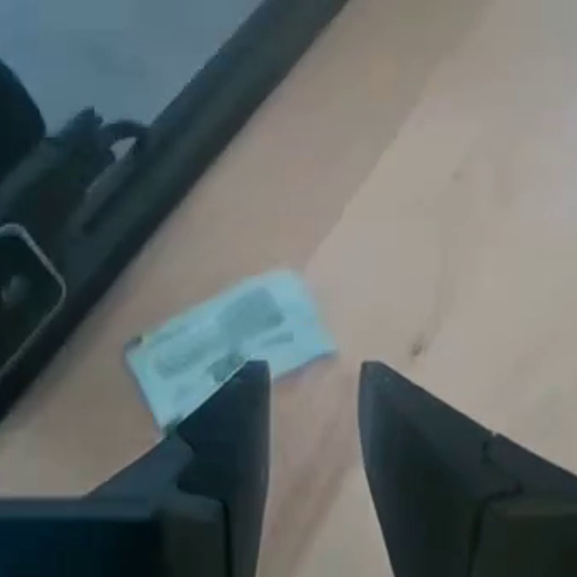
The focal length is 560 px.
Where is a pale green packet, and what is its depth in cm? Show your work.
Pixel: (256, 323)
Edge pixels: (139, 384), (314, 304)
Apparent size = √((314 − 139)² + (384 − 304)²) = 192 px
Actual size ≈ 5.9 cm
Depth = focal length × actual size / apparent size = 560 × 5.9 / 192 = 17.2 cm
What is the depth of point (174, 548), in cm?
3.9
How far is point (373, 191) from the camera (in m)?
0.194
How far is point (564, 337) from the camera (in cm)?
17.7
